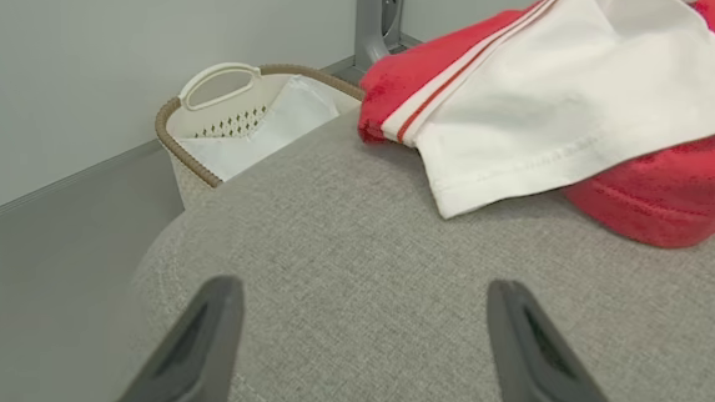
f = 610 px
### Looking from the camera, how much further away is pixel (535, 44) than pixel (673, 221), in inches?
Estimated 1.4 inches.

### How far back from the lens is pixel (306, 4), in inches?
Around 32.6 inches.

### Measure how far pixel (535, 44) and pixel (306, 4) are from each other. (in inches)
The distance is about 24.0 inches.

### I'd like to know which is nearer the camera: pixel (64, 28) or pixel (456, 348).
Should be pixel (456, 348).

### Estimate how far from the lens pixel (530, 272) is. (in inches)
Approximately 9.1 inches.

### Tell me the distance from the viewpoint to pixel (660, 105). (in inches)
Maybe 9.4 inches.

